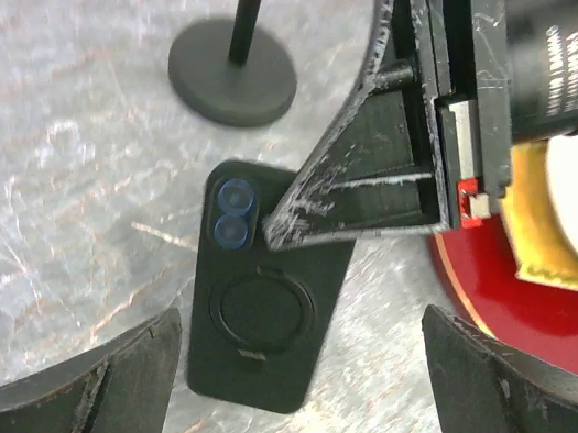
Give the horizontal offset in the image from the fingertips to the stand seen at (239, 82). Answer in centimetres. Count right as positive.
-5.5
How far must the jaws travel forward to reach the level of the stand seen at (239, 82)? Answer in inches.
10.6
